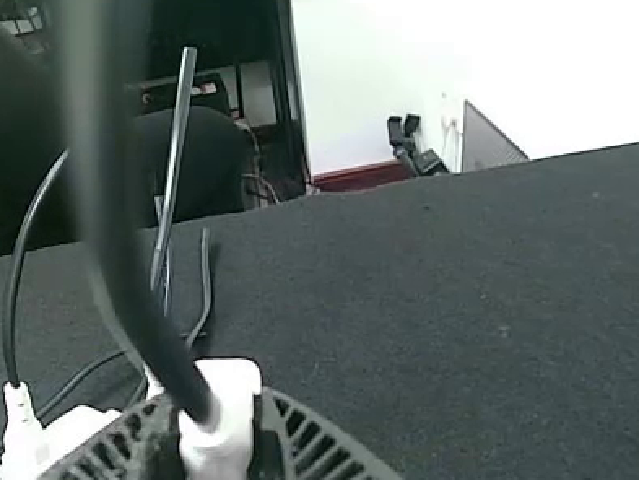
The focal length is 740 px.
Q1. How far away from the viewer does pixel (288, 283) sit?
A1. I'd estimate 0.382 metres.

Q2. How far away from the viewer does pixel (620, 425) sit?
A2. I'd estimate 0.287 metres.

Q3. How far away from the viewer does pixel (204, 410) sit?
A3. I'd estimate 0.112 metres.

Q4. How far away from the viewer does pixel (365, 161) sit?
A4. I'd estimate 1.481 metres.

Q5. How far away from the viewer does pixel (64, 472) sit?
A5. I'd estimate 0.096 metres.

